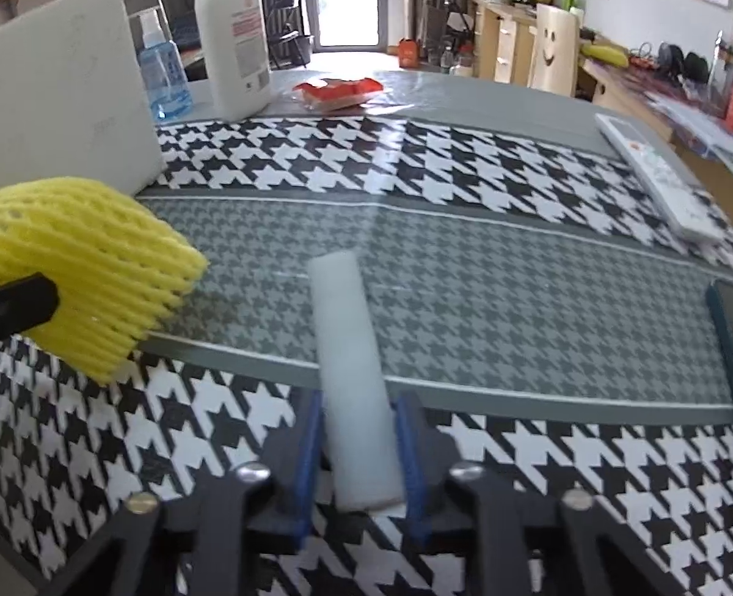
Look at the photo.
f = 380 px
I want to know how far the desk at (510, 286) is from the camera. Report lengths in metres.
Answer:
Around 0.169 m.
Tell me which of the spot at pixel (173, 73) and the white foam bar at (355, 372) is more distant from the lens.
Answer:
The spot at pixel (173, 73) is the farther one.
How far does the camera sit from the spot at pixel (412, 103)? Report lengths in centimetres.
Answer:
I'd say 31.7 cm.
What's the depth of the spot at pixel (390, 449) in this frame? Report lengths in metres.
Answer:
That's 0.113 m.
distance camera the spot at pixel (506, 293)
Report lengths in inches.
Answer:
Its depth is about 6.5 in.
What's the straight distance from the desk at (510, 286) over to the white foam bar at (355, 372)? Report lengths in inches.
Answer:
Estimated: 3.5 in.
